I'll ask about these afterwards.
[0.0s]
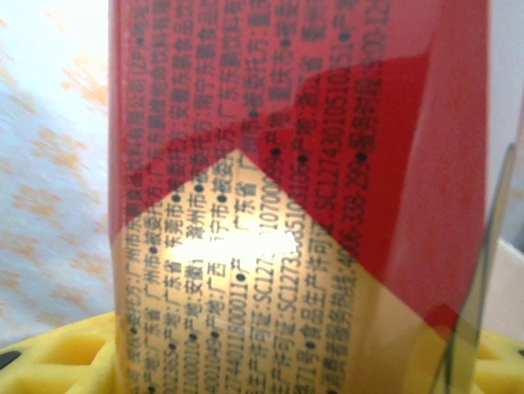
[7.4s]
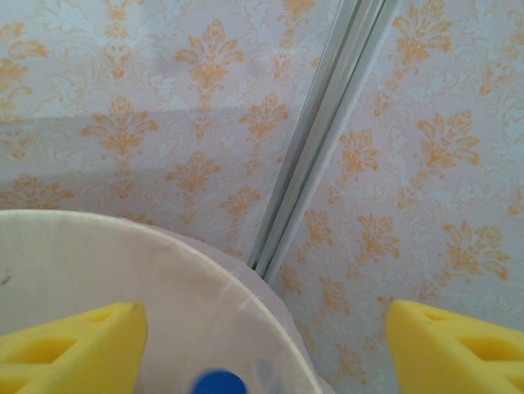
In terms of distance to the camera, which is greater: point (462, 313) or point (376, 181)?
point (376, 181)
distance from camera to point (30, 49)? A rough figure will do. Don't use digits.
one hundred ninety-four millimetres
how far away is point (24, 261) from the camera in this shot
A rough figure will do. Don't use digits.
one hundred eighty-two millimetres
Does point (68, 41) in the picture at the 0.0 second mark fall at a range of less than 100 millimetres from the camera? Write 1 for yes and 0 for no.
0
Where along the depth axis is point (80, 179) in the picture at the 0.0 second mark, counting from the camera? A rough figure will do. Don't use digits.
three hundred sixty-five millimetres
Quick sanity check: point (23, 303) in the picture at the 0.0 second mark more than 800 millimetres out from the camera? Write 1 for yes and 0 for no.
0
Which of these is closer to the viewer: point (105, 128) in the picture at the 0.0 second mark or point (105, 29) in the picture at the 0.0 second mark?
point (105, 29) in the picture at the 0.0 second mark
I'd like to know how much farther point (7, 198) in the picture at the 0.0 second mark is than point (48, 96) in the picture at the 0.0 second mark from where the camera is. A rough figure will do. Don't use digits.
seventy-eight millimetres
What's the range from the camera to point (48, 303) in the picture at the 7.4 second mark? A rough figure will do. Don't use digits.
two hundred four millimetres
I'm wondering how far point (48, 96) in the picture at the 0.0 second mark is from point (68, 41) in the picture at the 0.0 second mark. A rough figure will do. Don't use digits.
sixty-one millimetres
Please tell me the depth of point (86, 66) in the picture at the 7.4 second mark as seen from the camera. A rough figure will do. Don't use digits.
two hundred seventeen millimetres
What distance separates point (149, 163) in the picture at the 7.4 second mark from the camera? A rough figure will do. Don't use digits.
three hundred millimetres
